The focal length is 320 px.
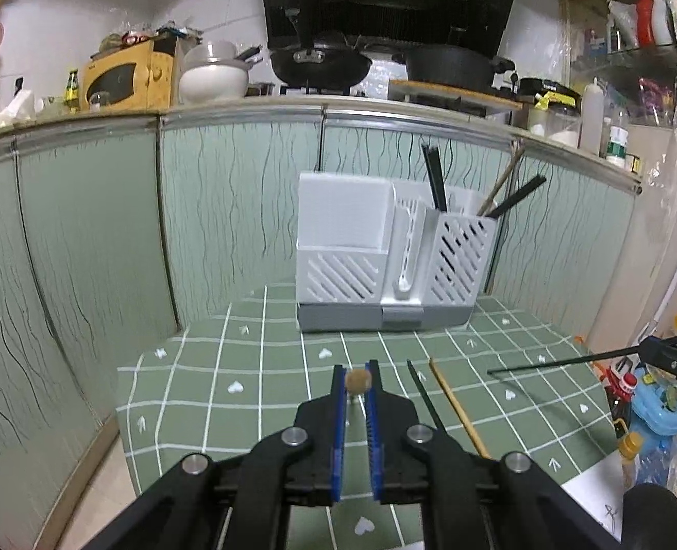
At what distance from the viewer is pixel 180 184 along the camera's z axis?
746mm

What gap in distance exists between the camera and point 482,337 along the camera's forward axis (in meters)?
0.404

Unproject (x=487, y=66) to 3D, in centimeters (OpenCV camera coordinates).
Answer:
(43.9, -65.0, 73.6)

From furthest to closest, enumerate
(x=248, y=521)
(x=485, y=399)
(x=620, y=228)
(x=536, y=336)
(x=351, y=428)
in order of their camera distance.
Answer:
1. (x=620, y=228)
2. (x=536, y=336)
3. (x=485, y=399)
4. (x=351, y=428)
5. (x=248, y=521)

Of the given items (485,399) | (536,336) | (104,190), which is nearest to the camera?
(485,399)

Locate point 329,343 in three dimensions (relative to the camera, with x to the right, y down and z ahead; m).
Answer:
(-0.011, 0.081, 0.371)

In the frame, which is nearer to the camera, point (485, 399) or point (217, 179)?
point (485, 399)

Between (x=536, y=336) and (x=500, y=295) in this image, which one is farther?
(x=500, y=295)

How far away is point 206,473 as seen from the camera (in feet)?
0.197

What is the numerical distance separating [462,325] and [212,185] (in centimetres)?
66.5

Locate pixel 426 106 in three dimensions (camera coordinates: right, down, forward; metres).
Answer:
(0.195, -0.389, 0.635)

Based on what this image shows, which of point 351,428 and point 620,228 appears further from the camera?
point 620,228

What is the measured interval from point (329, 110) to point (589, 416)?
0.733 metres

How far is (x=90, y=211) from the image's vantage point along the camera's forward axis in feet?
1.699

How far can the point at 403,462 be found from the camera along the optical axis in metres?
0.066

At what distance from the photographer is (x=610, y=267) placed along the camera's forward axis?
67.2 cm

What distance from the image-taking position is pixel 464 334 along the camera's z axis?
40.5 centimetres

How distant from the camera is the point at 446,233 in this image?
0.350 metres

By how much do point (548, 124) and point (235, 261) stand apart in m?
0.937

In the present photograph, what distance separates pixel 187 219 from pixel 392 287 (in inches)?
25.36

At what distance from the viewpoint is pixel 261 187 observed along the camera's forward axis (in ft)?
2.401

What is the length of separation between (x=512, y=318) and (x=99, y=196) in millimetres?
853

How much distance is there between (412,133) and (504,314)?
43.3 cm
